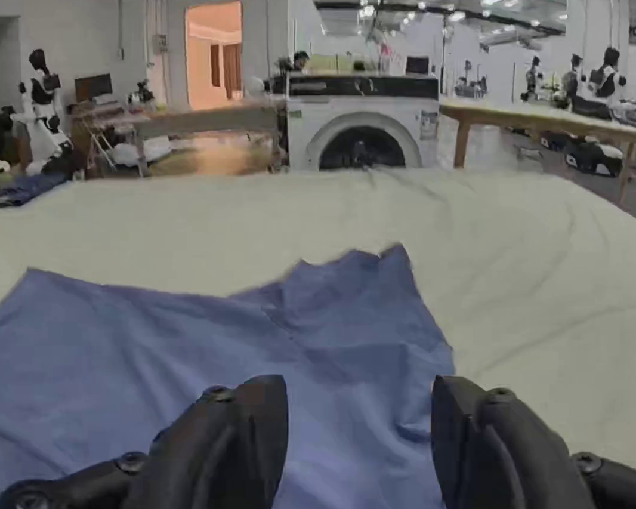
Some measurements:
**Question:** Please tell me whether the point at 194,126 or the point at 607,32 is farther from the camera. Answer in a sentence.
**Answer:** The point at 607,32 lies farther out.

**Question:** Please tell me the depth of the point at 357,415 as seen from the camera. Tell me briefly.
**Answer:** Around 0.25 m.

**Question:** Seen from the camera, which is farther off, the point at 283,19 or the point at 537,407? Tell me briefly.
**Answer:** Farther: the point at 283,19

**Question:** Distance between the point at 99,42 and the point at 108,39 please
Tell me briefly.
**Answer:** 0.22 m or so.

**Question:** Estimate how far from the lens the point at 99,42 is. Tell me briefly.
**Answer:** About 4.27 m from the camera.

